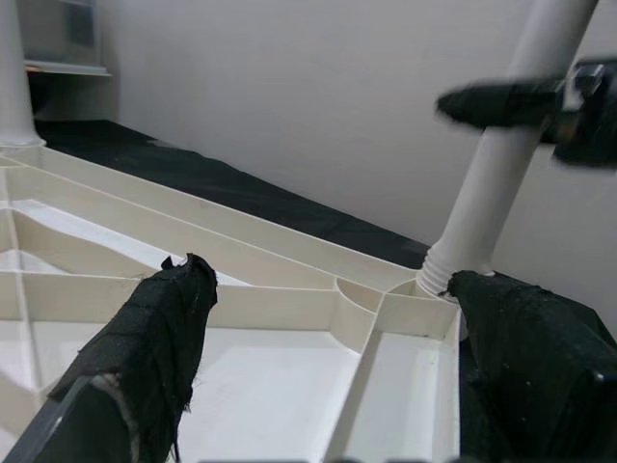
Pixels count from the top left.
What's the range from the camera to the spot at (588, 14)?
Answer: 24 centimetres
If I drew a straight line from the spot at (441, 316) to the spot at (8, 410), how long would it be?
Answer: 26 centimetres
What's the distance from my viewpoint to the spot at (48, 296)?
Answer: 22 centimetres
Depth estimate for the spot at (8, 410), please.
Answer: 17 centimetres
